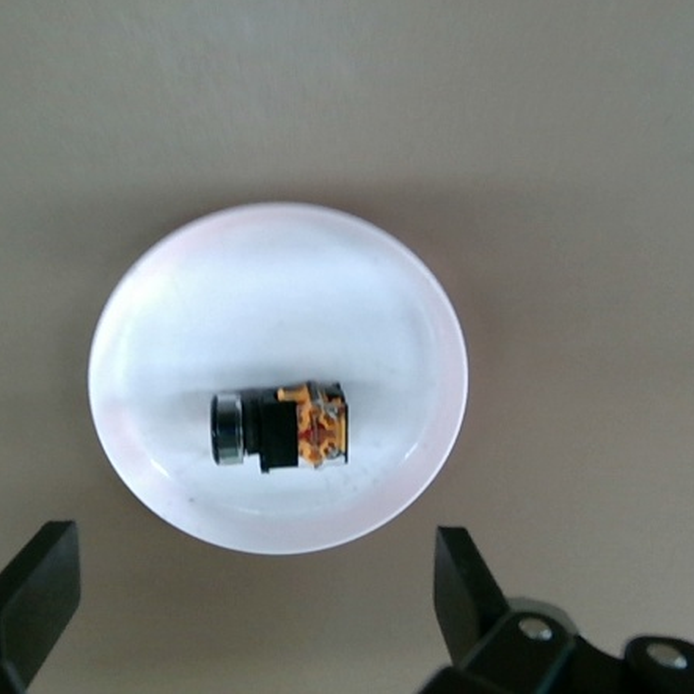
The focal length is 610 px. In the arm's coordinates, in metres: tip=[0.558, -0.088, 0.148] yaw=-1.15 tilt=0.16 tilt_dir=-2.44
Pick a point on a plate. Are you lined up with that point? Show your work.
Plate: at (267, 294)
Spot straight below the gripper: (264, 356)
Offset right in the picture ≈ 0.003 m
Offset up in the picture ≈ 0.033 m
Picture right, in the arm's axes = (cos(yaw), sin(yaw)) = (cos(-1.15), sin(-1.15)) = (0.408, -0.913)
Picture up, in the arm's axes = (-sin(yaw), cos(yaw)) = (0.913, 0.408)
Move = offset right × picture right + offset up × picture up = 0.003 × (0.408, -0.913) + 0.033 × (0.913, 0.408) = (0.031, 0.011) m
Goal = tip + move = (0.558, -0.088) + (0.031, 0.011) = (0.589, -0.077) m
Distance to move = √(0.031² + 0.011²) = 0.033 m
Lined up (within 0.02 m)? 0.033 ≥ 0.02, so no
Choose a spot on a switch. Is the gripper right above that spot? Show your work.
Switch: at (283, 427)
Spot straight below the gripper: (264, 356)
Offset right in the picture ≈ 0.008 m
Offset up in the picture ≈ -0.027 m
Picture right, in the arm's axes = (cos(yaw), sin(yaw)) = (cos(-1.15), sin(-1.15)) = (0.408, -0.913)
Picture up, in the arm's axes = (-sin(yaw), cos(yaw)) = (0.913, 0.408)
Move = offset right × picture right + offset up × picture up = 0.008 × (0.408, -0.913) + (-0.027) × (0.913, 0.408) = (-0.021, -0.018) m
Goal = tip + move = (0.558, -0.088) + (-0.021, -0.018) = (0.537, -0.106) m
Distance to move = √((-0.021)² + (-0.018)²) = 0.028 m
Lined up (within 0.02 m)? 0.028 ≥ 0.02, so no
